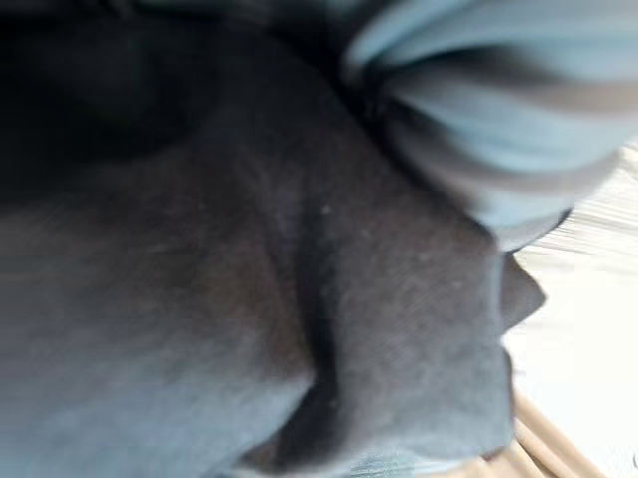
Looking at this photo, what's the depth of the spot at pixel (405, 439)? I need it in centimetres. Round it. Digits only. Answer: 7
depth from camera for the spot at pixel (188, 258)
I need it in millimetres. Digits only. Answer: 60
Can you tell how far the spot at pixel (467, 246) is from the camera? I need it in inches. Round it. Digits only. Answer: 3
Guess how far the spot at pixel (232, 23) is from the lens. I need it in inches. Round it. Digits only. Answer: 3
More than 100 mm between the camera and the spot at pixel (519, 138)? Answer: No
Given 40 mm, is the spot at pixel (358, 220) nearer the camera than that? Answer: No
